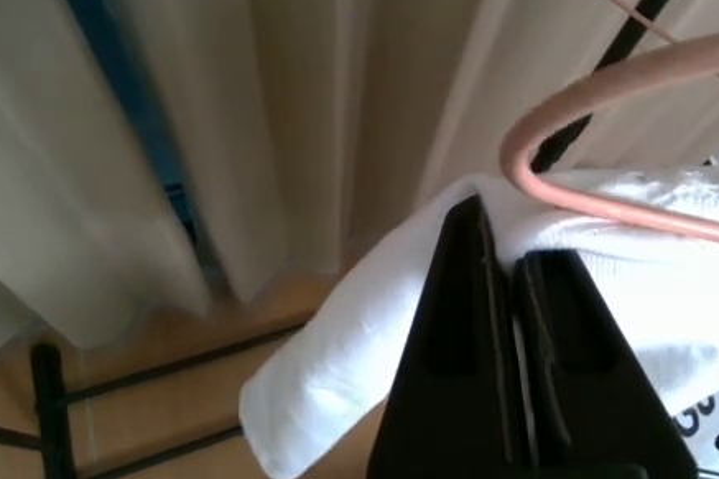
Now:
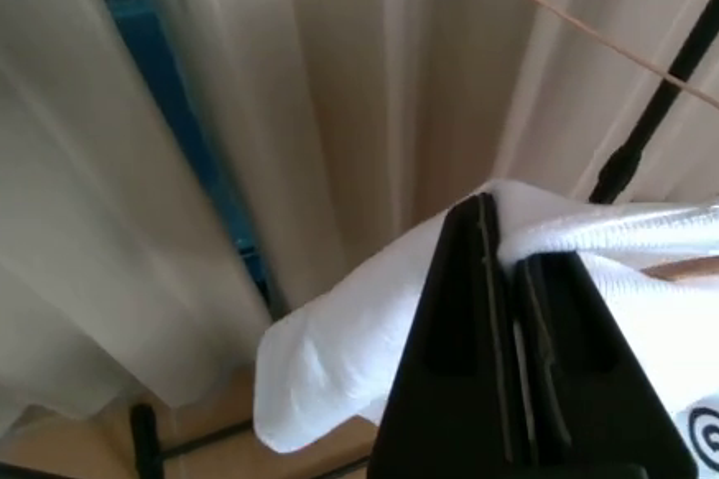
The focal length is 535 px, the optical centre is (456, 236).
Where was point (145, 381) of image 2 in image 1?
[54, 323]
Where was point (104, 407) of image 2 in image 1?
[1, 346]
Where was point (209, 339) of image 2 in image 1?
[128, 276]
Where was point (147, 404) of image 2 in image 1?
[50, 344]
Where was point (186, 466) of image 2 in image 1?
[93, 411]
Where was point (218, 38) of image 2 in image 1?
out of view
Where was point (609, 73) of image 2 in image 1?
[573, 16]
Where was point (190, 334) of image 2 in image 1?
[105, 269]
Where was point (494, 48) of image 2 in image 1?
out of view
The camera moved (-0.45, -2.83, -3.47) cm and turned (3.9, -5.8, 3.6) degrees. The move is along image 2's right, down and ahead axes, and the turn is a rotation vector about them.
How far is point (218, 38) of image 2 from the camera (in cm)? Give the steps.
Same point in image 1: out of view, so can't triangulate
Depth by eye ≈ 47.9 cm
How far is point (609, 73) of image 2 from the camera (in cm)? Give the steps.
Same point in image 1: (573, 16)
Lens distortion: small
Without the rotation = (573, 16) rotated by (-3.9, 5.8, -3.6) degrees = (614, 44)
Parallax in y = 44 - 73 = -29 px
Pixels from centre = 44 - 236 = -192 px
Depth = (focal length * move down - pixels from centre * move ahead) / parallax = (535 * (-2.83) - (-192) * (-3.47)) / (-29) = (-1514.05 - 666.24) / (-29) = -2180.29 / (-29) = 75.2 cm
